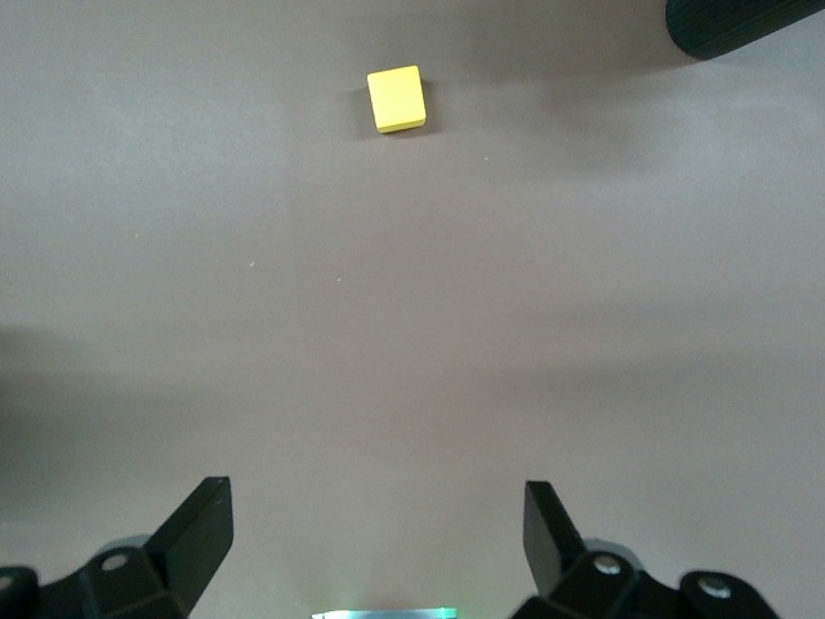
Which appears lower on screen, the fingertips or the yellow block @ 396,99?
the fingertips
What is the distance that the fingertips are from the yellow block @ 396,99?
411 mm
